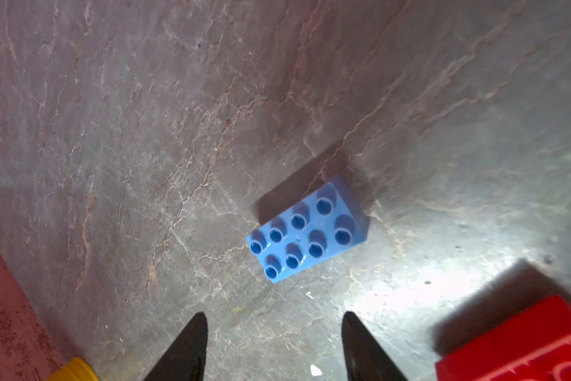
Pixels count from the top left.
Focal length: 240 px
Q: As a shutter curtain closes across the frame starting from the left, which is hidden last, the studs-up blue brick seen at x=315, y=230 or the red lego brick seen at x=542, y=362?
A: The red lego brick.
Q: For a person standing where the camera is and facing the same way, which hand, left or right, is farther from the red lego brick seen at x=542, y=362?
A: Left.
